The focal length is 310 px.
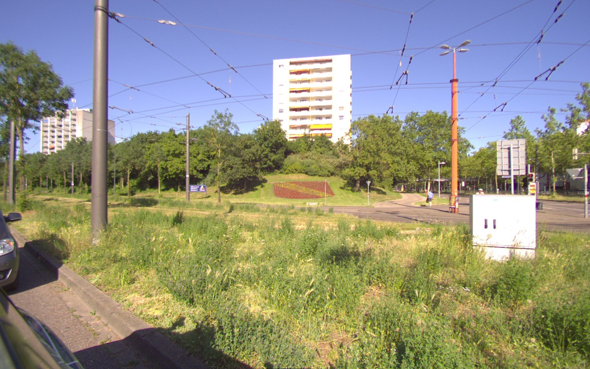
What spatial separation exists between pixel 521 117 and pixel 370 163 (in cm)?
3191

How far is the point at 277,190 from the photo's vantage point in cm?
4730

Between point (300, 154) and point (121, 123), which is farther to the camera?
point (300, 154)

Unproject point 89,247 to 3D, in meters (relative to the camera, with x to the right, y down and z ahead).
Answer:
(-4.35, 1.35, 6.62)

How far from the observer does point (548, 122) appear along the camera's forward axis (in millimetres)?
44229

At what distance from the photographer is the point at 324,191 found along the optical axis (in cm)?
4646

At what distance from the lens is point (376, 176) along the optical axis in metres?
47.4

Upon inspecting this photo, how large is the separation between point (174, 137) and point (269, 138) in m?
18.1

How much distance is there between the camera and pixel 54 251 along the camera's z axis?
6359mm

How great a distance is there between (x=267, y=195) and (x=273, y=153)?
10759mm

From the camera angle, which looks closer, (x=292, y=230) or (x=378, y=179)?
(x=292, y=230)

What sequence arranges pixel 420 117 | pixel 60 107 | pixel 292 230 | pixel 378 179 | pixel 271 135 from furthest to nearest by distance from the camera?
pixel 420 117 > pixel 271 135 > pixel 378 179 > pixel 60 107 > pixel 292 230

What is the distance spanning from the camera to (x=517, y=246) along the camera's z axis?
20.8ft

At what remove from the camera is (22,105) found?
15837mm

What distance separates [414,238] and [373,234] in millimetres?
1171

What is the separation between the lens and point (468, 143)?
70.3 metres

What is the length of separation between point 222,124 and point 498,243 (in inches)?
891

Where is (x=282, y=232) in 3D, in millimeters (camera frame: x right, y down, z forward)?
(-277, 1616, 10432)

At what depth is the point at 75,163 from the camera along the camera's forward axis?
50.2m

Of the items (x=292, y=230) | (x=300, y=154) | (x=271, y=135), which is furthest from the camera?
(x=300, y=154)

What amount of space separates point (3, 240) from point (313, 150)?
5745cm

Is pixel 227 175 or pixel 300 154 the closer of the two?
pixel 227 175

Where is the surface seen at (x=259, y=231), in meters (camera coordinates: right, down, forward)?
(-1.09, 1.61, 10.71)
